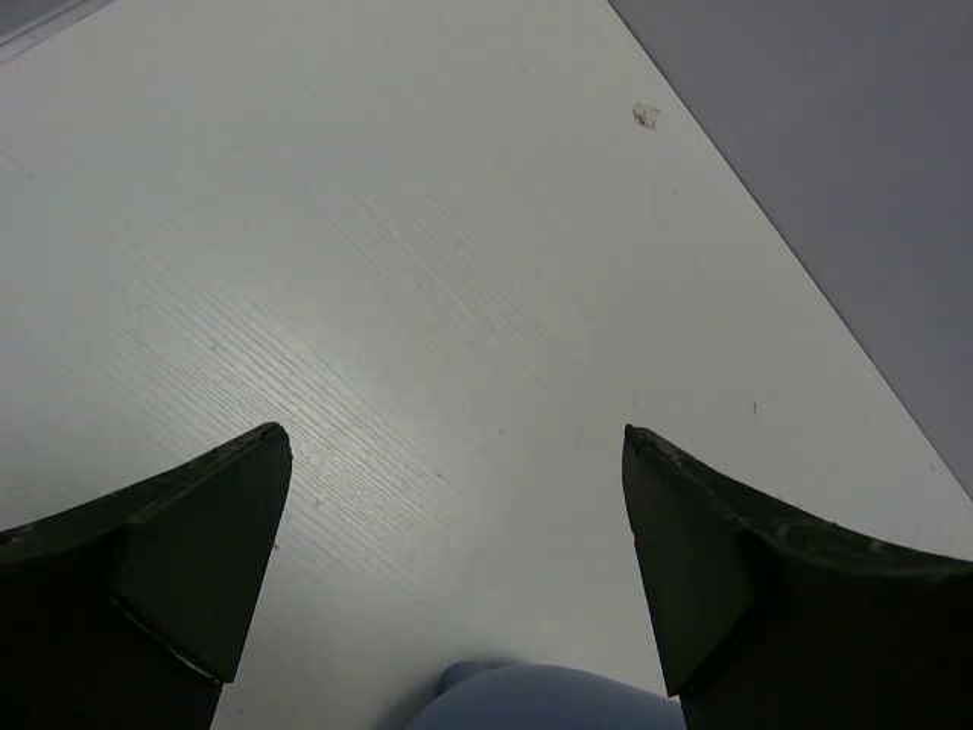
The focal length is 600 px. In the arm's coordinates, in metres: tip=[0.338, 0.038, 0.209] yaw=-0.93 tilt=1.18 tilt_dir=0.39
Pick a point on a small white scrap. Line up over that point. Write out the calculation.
Small white scrap: pixel (646, 114)
Where the gripper would land: (270, 472)
Error right in the picture: about 0.276 m
Error up in the picture: about 0.305 m
Picture right, in the arm's axes = (cos(yaw), sin(yaw)) = (cos(-0.93), sin(-0.93)) = (0.598, -0.802)
Picture up, in the arm's axes = (-sin(yaw), cos(yaw)) = (0.802, 0.598)
Move = error right * picture right + error up * picture up = 0.276 * (0.598, -0.802) + 0.305 * (0.802, 0.598) = (0.410, -0.039) m
Target = tip + move = (0.338, 0.038) + (0.410, -0.039) = (0.748, -0.001) m
Length of the move = sqrt(0.410^2 + (-0.039)^2) = 0.412 m
Lined up before moving (within 0.02 m)? 0.412 >= 0.02, so no
